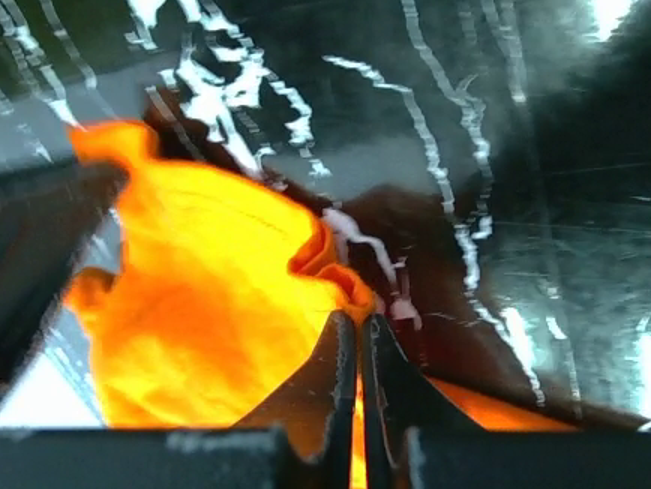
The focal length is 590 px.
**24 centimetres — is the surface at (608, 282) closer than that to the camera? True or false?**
True

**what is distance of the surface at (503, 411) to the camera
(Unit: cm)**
16.0 centimetres from the camera.

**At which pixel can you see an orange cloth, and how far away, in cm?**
(209, 300), 21.9 centimetres

